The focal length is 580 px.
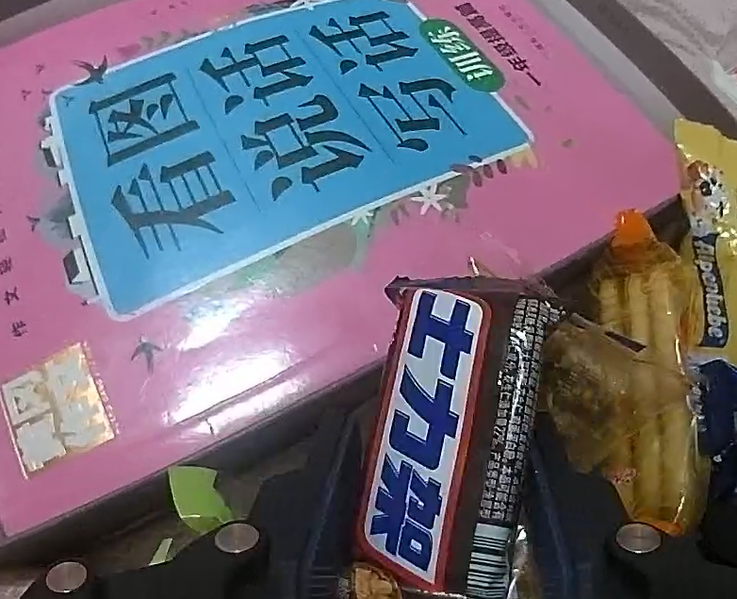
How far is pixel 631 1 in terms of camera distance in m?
0.27

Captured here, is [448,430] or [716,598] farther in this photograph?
[448,430]

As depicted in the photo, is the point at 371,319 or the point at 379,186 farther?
the point at 379,186

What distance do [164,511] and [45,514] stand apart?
38 millimetres

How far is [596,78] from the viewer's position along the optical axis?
0.783 feet

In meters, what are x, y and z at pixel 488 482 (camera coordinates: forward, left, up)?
(0.094, -0.020, -0.031)

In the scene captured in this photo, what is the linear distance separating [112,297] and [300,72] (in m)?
0.12

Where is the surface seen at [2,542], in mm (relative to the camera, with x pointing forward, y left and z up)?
(108, 87, -56)

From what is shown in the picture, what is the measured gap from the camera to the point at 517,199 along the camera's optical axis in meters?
0.20

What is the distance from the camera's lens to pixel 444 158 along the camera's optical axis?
0.21m

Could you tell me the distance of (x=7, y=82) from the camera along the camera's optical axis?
0.676ft

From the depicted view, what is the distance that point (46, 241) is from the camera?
0.585 ft

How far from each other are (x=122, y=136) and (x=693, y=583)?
21.8 centimetres

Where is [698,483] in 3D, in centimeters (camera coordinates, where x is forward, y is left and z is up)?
(12.5, -8.2, -4.8)

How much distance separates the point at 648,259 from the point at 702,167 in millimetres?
41

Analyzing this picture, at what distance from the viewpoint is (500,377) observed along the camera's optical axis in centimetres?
10.0

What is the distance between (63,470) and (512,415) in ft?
0.41

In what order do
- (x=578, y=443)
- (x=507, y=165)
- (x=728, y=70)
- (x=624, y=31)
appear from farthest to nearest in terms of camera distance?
(x=728, y=70), (x=624, y=31), (x=507, y=165), (x=578, y=443)

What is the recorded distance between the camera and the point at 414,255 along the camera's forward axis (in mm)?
188

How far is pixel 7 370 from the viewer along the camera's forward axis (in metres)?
0.16

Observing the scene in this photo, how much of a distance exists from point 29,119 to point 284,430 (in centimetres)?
16.8

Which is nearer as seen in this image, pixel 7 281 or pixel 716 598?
pixel 716 598

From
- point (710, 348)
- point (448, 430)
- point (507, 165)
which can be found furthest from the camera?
point (507, 165)
